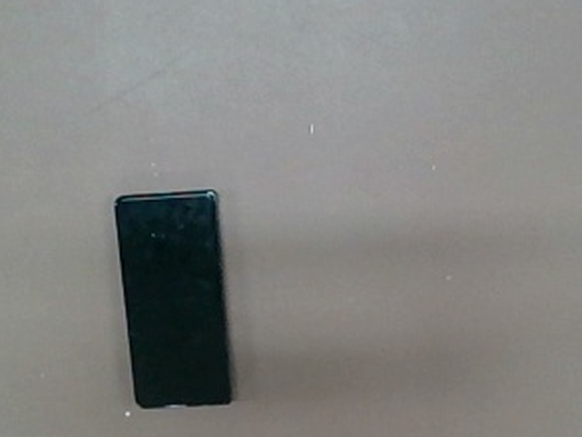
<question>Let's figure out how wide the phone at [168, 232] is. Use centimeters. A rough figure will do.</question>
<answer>Roughly 7 cm.</answer>
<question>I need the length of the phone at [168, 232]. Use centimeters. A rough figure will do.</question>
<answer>Roughly 16 cm.</answer>
